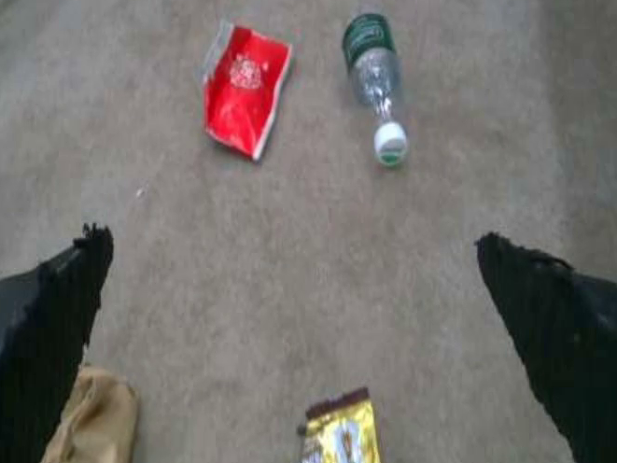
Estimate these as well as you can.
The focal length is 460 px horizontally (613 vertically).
<question>I'm trying to figure out if the surface at (470, 195) or the red packet located at (245, 87) is closer to the camera. Which?</question>
<answer>The surface at (470, 195).</answer>
<question>What's the distance to the bottle located at (375, 77) from the camera position? Measure in mm.</question>
<answer>511 mm.</answer>
<question>Between the red packet located at (245, 87) and the bottle located at (375, 77), how far is it? Measure in mm.</question>
<answer>156 mm.</answer>
